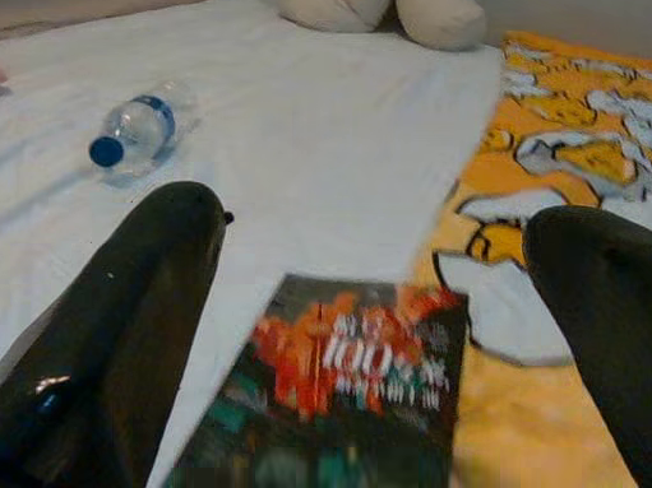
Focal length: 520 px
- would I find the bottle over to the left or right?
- Left.
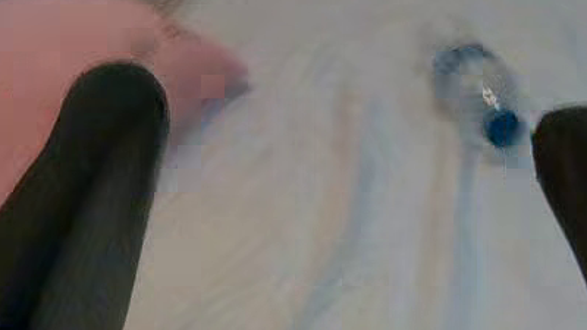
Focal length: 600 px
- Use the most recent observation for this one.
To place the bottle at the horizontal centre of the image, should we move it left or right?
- Left.
